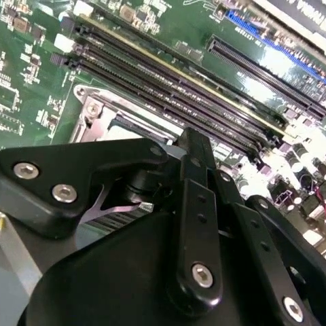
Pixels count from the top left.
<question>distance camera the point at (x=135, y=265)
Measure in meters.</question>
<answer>0.067 m or so.</answer>
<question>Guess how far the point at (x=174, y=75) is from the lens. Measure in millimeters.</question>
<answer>The camera is 169 mm from the point at (x=174, y=75).</answer>
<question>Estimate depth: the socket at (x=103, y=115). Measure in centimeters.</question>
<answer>Maybe 18.2 cm.</answer>
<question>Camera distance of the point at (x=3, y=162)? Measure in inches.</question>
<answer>I'd say 2.8 in.</answer>
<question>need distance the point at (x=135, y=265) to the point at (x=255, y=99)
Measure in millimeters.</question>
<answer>Around 146 mm.</answer>
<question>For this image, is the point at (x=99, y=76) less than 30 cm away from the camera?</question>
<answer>yep</answer>
